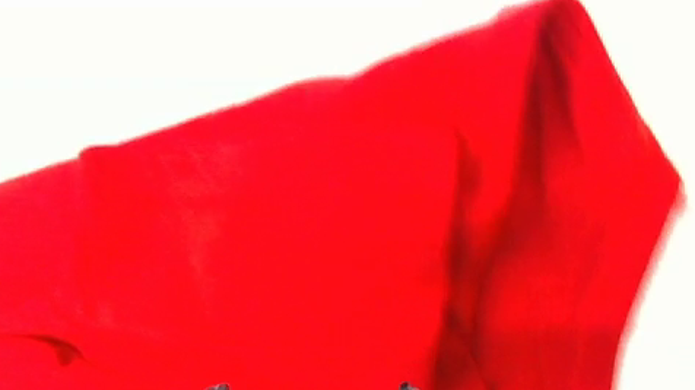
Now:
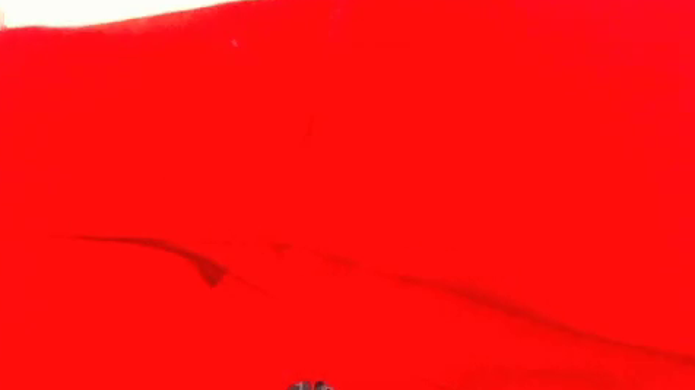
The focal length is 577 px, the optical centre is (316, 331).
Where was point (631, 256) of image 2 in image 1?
[322, 326]
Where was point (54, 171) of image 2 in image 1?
out of view
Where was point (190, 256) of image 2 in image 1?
[58, 348]
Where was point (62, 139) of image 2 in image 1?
out of view
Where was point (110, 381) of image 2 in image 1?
out of view
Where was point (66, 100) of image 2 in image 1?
out of view
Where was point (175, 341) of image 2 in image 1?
out of view
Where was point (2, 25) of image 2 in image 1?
out of view
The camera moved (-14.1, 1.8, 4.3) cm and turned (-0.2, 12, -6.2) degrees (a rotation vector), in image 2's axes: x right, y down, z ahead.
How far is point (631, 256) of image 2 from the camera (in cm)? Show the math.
Match in image 1: (322, 326)
Lens distortion: small
With the camera's turn undone = (322, 326) rotated by (0.2, -12, 6.2) degrees = (200, 318)
Parallax in x = 200 - 631 = -431 px
Pixels from centre = 200 - 316 = -116 px
Depth = (focal length × move right - pixels from centre × move ahead) / parallax = (577 × (-14.1) - (-116) × 4.3) / (-431) = (-8135.7 - (-498.8)) / (-431) = -7636.9 / (-431) = 17.7 cm
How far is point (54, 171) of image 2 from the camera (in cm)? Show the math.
Match in image 1: out of view, so can't triangulate
Depth by eye ≈ 22.2 cm
